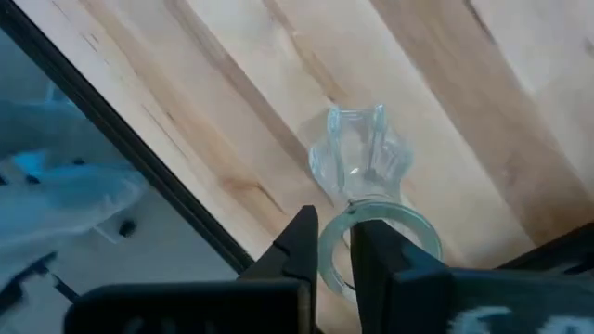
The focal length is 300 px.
**Question:** Answer this for the image: the surface at (73,66) closer to the camera than the surface at (517,49)?
**Answer:** no

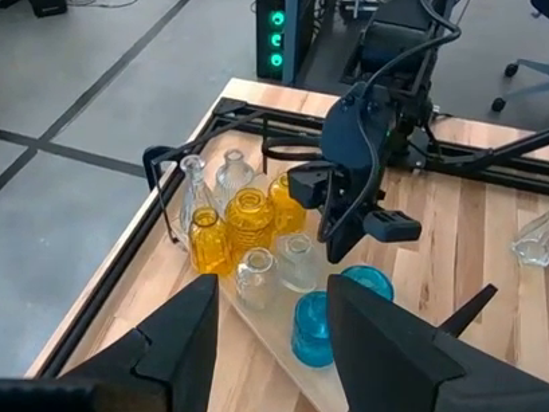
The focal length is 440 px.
**Question:** Answer this for the image: the surface at (173,219) closer to the camera than the surface at (348,130)?
**Answer:** no

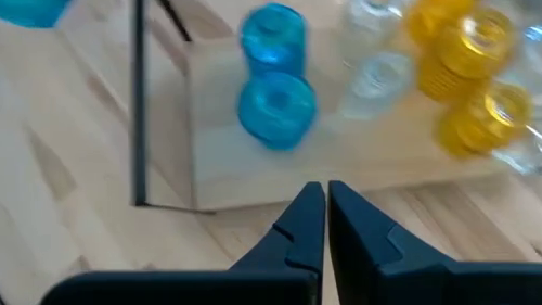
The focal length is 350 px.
**Question:** Answer this for the image: the surface at (85,207) closer to the camera than the surface at (431,262)?
**Answer:** no

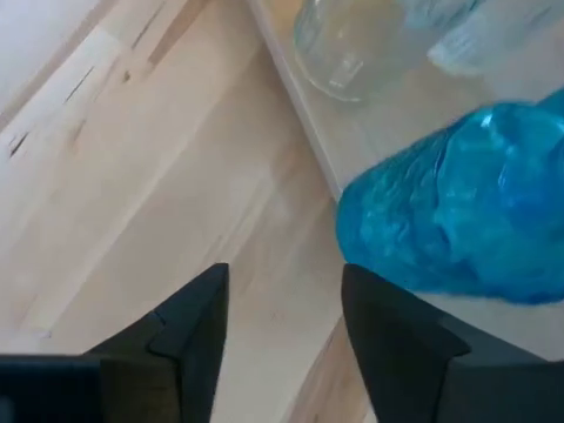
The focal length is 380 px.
**Question:** Answer this for the image: the surface at (222,133) closer to the camera than the surface at (505,169)?
**Answer:** no

